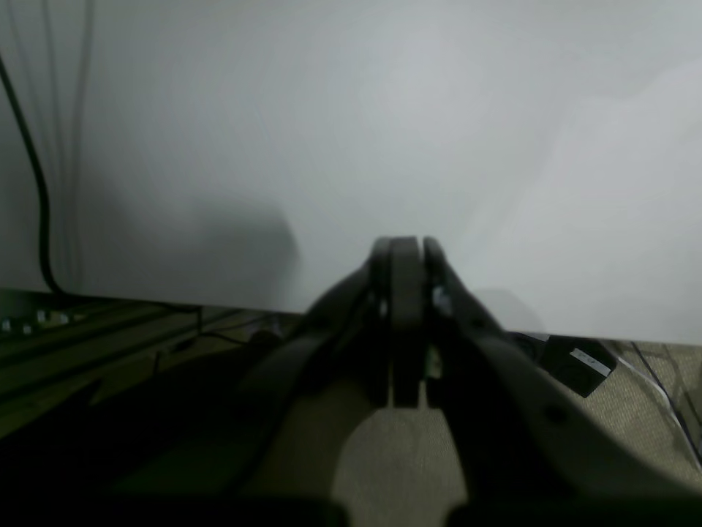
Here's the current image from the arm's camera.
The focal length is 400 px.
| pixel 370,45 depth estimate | 0.186 m |
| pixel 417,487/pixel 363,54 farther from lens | pixel 417,487 |
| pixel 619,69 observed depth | 0.151 m |
